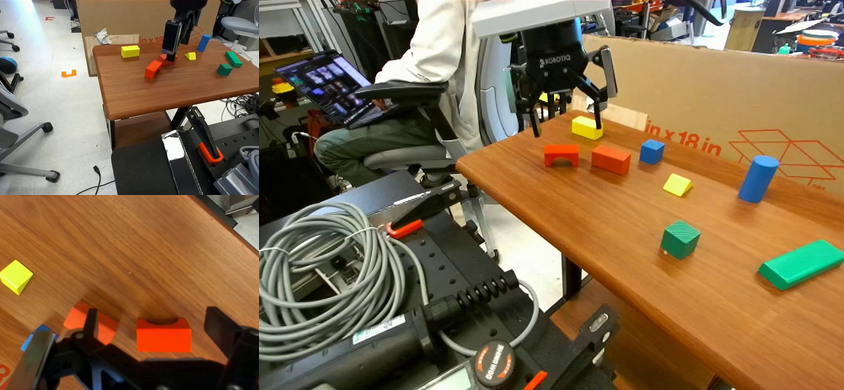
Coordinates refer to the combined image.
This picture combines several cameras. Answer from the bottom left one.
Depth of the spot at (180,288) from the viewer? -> About 24.3cm.
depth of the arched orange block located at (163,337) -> The camera is 23.0cm from the arched orange block located at (163,337).
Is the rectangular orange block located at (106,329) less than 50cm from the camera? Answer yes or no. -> yes
